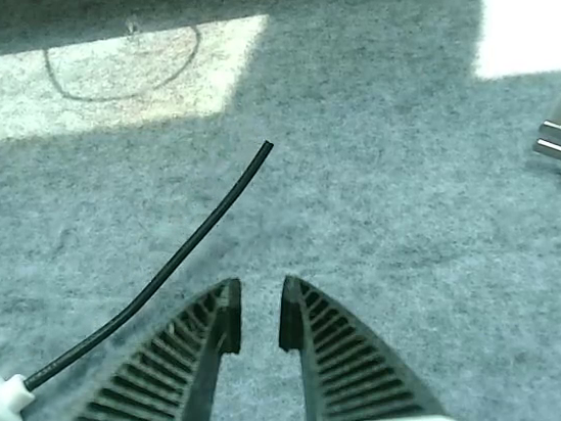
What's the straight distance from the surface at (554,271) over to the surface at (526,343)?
approx. 33 millimeters
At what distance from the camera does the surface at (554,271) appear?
approx. 179 millimeters
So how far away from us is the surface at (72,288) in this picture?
approx. 189 millimeters
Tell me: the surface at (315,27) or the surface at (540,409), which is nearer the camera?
the surface at (540,409)
